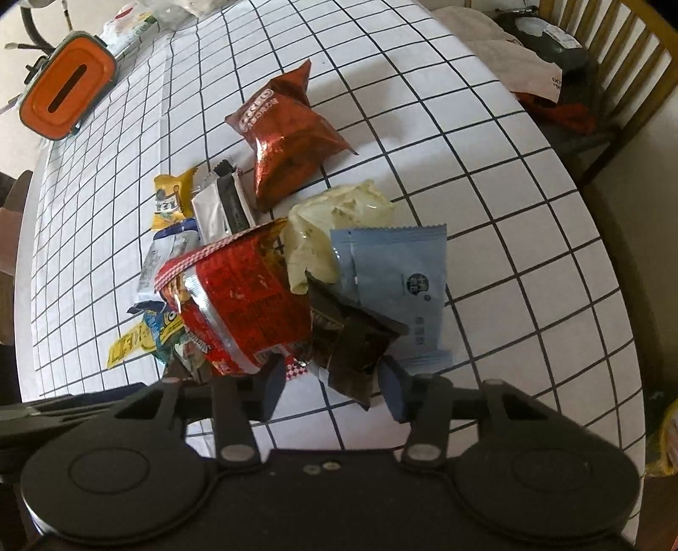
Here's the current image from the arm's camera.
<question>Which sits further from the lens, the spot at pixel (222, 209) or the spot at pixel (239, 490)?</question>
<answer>the spot at pixel (222, 209)</answer>
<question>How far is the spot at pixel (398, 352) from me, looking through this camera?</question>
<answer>17 cm</answer>
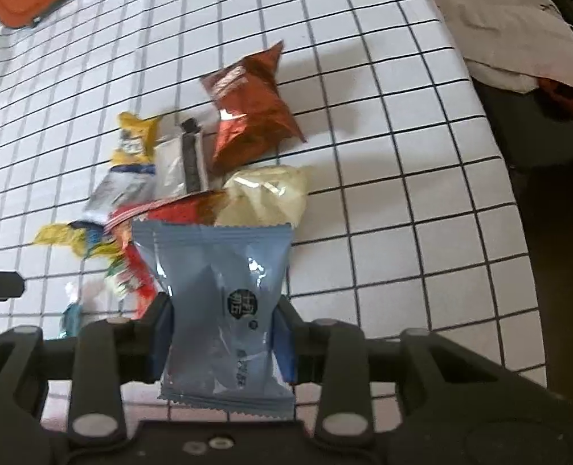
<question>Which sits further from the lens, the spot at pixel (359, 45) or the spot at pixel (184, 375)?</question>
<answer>the spot at pixel (359, 45)</answer>
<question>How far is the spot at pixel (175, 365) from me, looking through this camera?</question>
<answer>13 cm</answer>
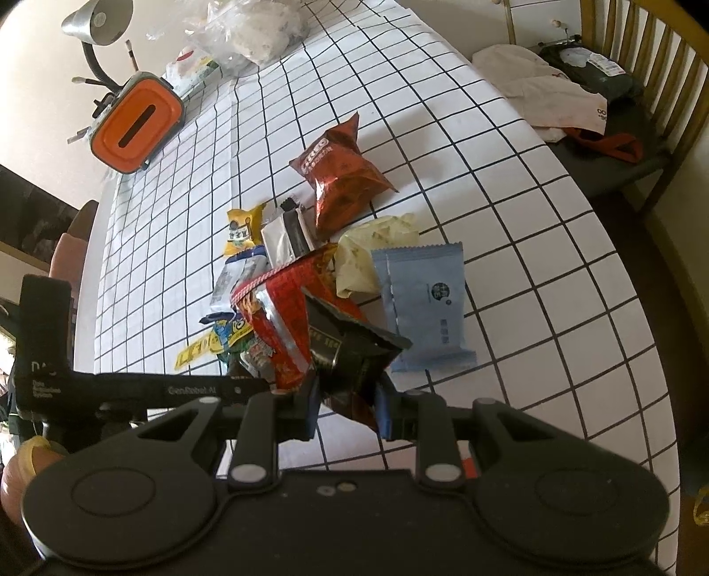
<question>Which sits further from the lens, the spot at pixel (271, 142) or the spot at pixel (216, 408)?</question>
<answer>the spot at pixel (271, 142)</answer>
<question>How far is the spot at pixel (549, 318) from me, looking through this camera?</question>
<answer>20 cm</answer>
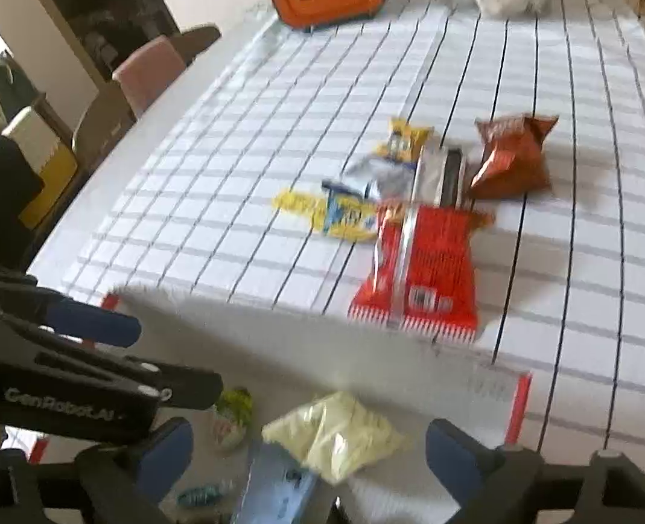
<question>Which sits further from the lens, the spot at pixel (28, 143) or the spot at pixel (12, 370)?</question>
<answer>the spot at pixel (28, 143)</answer>
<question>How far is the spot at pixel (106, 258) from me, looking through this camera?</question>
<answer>50 cm</answer>
